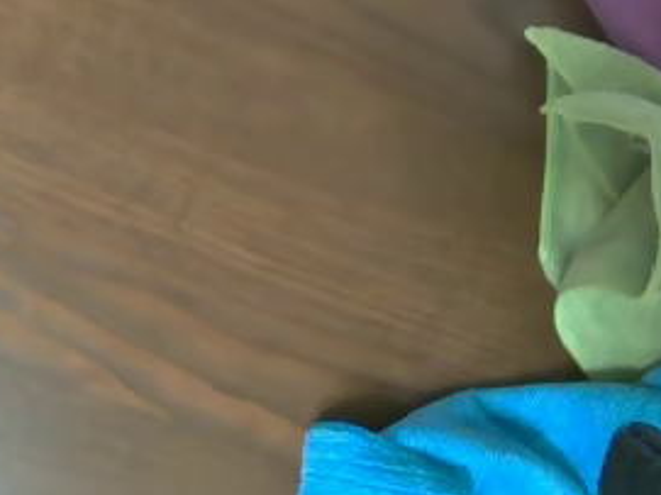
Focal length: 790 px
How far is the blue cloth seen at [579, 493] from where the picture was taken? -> Roughly 38.7 cm.
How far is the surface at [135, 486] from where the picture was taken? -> Roughly 36.3 cm.
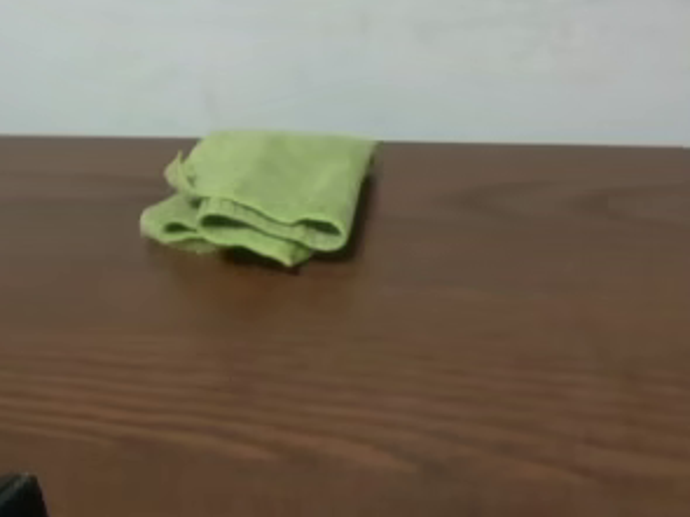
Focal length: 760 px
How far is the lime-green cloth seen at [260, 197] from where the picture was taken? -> Roughly 47.2 cm.
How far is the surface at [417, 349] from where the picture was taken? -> Roughly 39.6 cm.
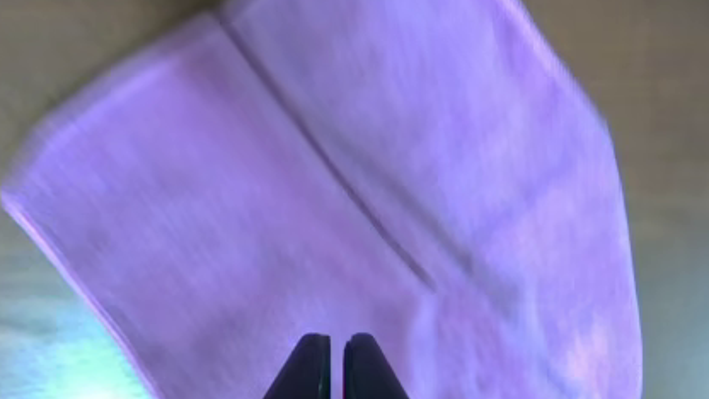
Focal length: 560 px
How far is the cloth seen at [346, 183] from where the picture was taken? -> Roughly 26.5 cm.
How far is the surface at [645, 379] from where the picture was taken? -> Roughly 33.5 cm.
